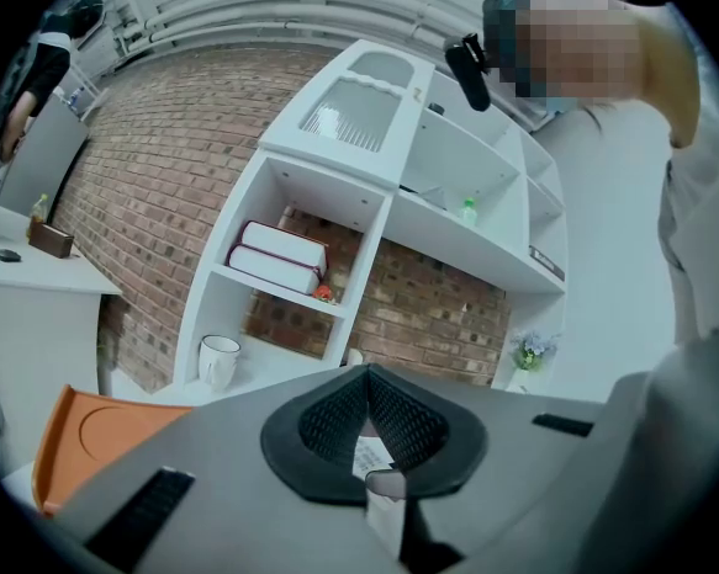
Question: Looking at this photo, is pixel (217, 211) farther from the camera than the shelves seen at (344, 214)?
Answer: Yep

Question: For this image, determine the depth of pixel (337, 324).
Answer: Maybe 39.5 centimeters.

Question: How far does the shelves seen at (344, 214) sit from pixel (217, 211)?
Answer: Straight line: 50.2 centimeters.

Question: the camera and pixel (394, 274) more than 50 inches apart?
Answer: Nope

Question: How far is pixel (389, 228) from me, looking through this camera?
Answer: It's about 51.0 centimeters away.

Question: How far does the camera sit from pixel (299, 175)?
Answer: It's about 34.5 centimeters away.

